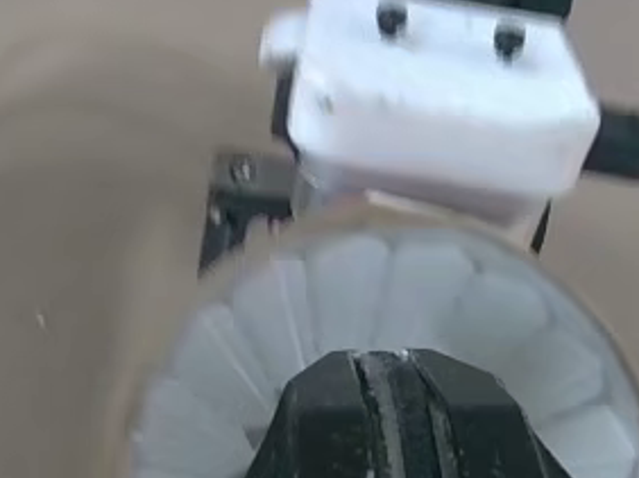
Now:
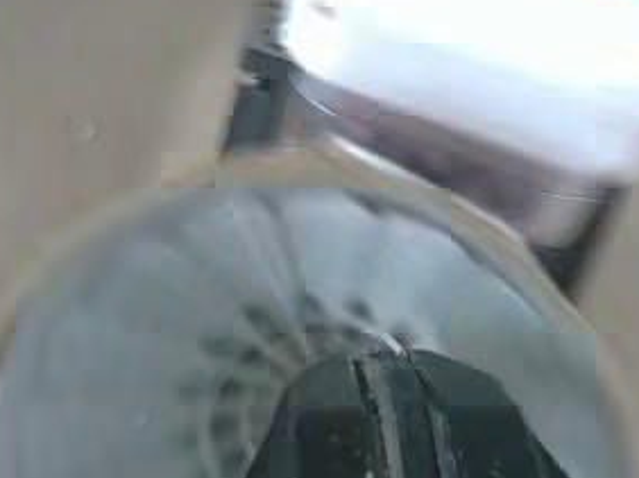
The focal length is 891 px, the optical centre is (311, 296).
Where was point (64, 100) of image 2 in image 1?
[16, 296]
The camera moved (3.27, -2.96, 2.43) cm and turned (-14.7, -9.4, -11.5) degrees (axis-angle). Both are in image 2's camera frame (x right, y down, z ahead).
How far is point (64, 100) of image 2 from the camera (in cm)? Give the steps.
In image 1: (16, 296)
Lens distortion: small
Without the rotation = (16, 296) rotated by (14.7, 9.4, 11.5) degrees = (191, 23)
Disparity in x = 191 - 64 = 127 px
Pixels from centre = 191 - 311 = -120 px
Depth = (focal length * move right - pixels from centre * move ahead) / disparity = (891 * 3.27 - (-120) * 2.43) / 127 = (2913.57 - (-291.6)) / 127 = 3205.17 / 127 = 25.2 cm
